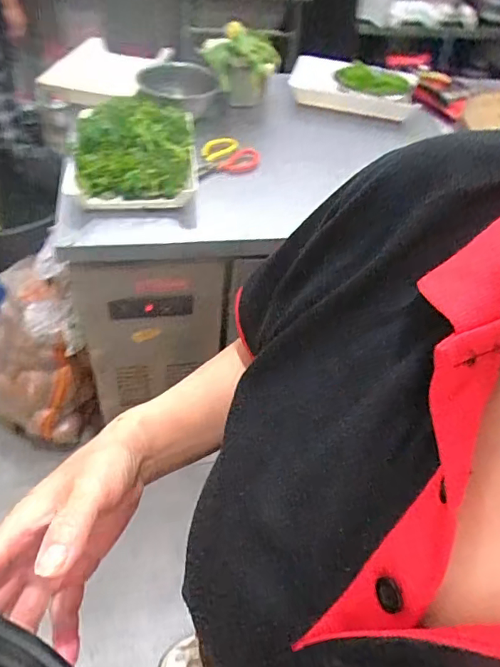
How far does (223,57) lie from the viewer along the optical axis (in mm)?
1154

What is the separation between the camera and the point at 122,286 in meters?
0.97

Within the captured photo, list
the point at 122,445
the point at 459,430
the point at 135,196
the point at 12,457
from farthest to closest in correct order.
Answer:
the point at 12,457 → the point at 135,196 → the point at 122,445 → the point at 459,430

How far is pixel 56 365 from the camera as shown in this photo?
1270 millimetres

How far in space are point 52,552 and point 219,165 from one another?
951 millimetres

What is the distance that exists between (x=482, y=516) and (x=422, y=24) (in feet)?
8.68

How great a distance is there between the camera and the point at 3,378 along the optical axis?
50.57 inches

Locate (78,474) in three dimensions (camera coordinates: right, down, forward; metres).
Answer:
(-0.101, 0.084, 0.295)

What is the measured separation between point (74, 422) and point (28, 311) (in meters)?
0.35

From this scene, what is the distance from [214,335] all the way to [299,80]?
32.81 inches

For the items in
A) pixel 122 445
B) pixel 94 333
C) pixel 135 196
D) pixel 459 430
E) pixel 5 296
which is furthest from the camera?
pixel 5 296

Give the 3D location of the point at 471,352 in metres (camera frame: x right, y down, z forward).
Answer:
(0.075, 0.006, 0.170)

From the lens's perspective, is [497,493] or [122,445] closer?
[497,493]

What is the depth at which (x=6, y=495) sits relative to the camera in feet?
4.40

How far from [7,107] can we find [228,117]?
4.010ft

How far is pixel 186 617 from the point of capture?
1217 mm

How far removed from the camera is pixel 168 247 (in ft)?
2.98

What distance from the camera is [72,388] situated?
1.35 metres

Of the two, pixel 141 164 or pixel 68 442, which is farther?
pixel 68 442

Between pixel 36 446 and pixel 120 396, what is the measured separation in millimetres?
343

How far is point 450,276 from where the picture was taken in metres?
0.18

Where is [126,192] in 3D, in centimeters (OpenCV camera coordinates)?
(-23.1, -26.4, 93.0)

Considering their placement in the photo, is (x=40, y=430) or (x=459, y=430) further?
(x=40, y=430)
